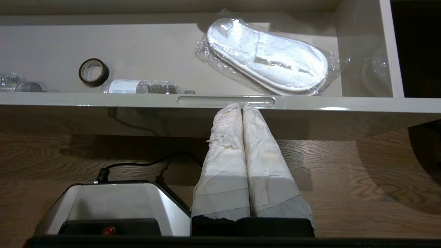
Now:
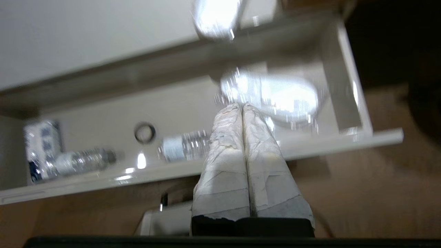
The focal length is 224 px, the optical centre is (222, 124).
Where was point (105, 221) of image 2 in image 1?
[23, 194]
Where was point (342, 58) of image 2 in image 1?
[374, 13]
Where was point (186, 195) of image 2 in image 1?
[135, 180]
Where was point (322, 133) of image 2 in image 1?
hidden
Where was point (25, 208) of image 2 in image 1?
out of view
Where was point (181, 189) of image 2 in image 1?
[132, 173]
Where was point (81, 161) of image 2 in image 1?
out of view
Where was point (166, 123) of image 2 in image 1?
[125, 68]
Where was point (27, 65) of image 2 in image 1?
out of view
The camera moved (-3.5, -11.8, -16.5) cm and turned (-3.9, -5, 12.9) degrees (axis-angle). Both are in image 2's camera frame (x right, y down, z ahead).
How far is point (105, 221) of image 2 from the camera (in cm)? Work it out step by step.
Match in image 1: (23, 194)
Lens distortion: small
With the camera's turn undone = (23, 194) rotated by (3.9, 5, -12.9) degrees = (76, 210)
Shift in x = 76 - 105 = -29 px
Pixels from centre = 76 - 222 = -146 px
Depth = (focal length · move right - pixels from centre · move ahead) / shift = (224 · (-3.5) - (-146) · (-16.5)) / (-29) = (-784 - 2409) / (-29) = -3193 / (-29) = 110.1 cm
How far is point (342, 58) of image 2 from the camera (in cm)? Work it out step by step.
Match in image 1: (374, 13)
Lens distortion: small
With the camera's turn undone = (374, 13) rotated by (3.9, 5, -12.9) degrees = (377, -52)
Shift in y = -52 - 58 = -110 px
Pixels from centre = -52 - 124 = -176 px
Depth = (focal length · move down - pixels from centre · move ahead) / shift = (224 · (-11.8) - (-176) · (-16.5)) / (-110) = (-2643.2 - 2904) / (-110) = -5547.2 / (-110) = 50.4 cm
